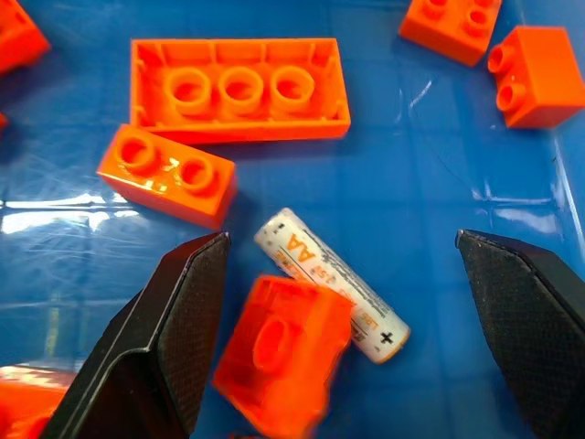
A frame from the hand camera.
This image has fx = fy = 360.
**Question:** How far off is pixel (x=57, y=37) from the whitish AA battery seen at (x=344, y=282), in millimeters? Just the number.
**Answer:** 127

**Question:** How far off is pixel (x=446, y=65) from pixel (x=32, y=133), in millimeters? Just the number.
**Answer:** 150

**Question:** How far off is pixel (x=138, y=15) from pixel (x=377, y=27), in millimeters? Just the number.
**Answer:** 90

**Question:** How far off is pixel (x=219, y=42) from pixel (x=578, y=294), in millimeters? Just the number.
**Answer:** 110

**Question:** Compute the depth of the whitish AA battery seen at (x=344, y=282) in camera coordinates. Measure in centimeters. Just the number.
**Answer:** 10.3

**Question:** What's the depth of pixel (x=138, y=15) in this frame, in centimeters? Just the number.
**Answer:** 12.9

